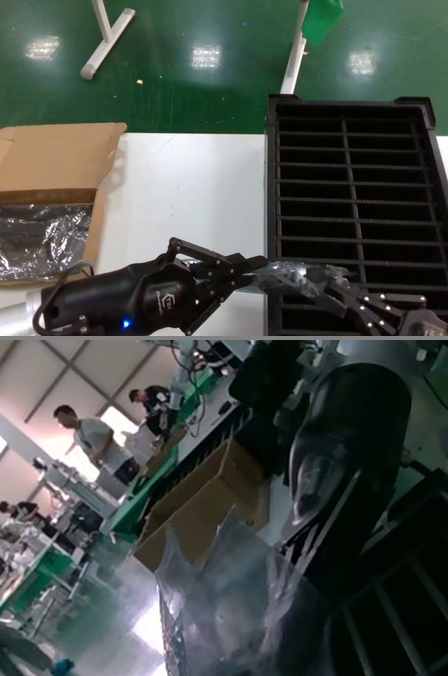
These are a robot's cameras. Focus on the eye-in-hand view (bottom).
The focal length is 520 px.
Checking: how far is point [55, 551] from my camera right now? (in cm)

~640.9cm

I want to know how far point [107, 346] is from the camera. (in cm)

~722.8cm

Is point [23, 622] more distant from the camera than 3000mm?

yes

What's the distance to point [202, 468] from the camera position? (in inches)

~53.5in

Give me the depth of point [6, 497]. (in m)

~7.335m

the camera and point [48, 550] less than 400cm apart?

no

